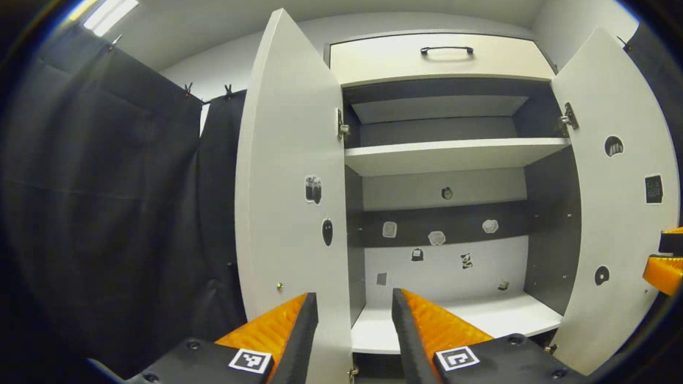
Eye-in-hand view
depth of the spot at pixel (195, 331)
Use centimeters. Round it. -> 66cm
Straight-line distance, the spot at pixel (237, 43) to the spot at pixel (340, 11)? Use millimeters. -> 843mm
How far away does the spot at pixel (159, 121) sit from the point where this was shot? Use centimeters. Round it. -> 70cm
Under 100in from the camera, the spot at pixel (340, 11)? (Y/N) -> Y
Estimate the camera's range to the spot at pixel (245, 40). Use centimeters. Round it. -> 135cm
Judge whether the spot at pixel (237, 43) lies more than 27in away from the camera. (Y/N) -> Y
